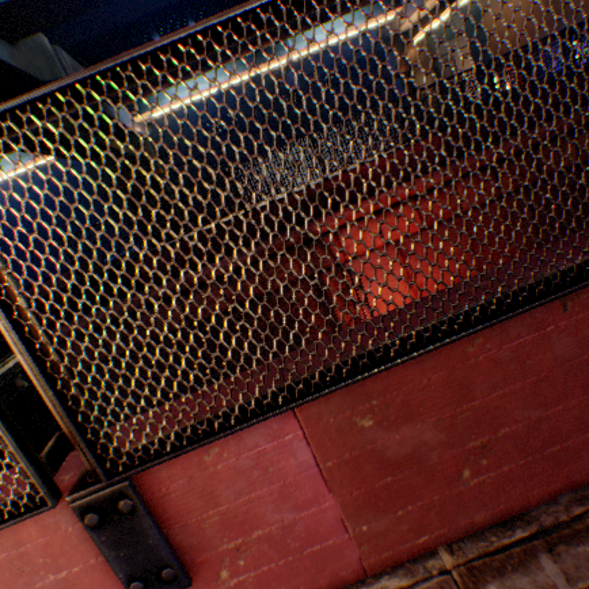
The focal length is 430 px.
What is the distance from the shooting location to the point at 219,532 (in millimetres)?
1819

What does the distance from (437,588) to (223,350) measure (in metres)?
11.3

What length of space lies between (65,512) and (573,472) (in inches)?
86.4

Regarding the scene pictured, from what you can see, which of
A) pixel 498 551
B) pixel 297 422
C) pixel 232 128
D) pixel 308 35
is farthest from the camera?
pixel 308 35

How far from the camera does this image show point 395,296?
42.6 feet

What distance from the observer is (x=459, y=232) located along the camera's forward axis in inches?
56.7

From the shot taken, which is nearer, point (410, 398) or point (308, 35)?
point (410, 398)

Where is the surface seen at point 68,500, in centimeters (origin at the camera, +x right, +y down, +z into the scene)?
(-85, 78, 161)

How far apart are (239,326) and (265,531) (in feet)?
3.30

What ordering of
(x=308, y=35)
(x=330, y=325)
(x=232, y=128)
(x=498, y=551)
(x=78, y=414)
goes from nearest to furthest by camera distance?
(x=232, y=128) → (x=78, y=414) → (x=498, y=551) → (x=330, y=325) → (x=308, y=35)

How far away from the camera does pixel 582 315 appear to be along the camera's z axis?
5.83 feet

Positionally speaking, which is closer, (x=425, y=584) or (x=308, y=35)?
(x=425, y=584)

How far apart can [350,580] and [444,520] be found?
51 centimetres

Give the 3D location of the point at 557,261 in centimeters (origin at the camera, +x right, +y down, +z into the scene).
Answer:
(119, -15, 199)

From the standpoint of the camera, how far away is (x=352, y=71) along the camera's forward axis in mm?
42626

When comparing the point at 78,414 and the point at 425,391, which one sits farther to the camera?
the point at 425,391

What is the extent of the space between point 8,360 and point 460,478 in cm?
1226

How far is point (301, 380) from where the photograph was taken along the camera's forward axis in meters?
1.50

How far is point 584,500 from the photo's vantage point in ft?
6.31

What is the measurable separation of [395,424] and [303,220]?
10808 millimetres

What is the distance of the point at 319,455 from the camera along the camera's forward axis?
5.86 ft

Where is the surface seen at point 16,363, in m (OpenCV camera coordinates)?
(-7.50, 1.87, 11.59)

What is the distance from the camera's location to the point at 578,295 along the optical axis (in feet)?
5.75
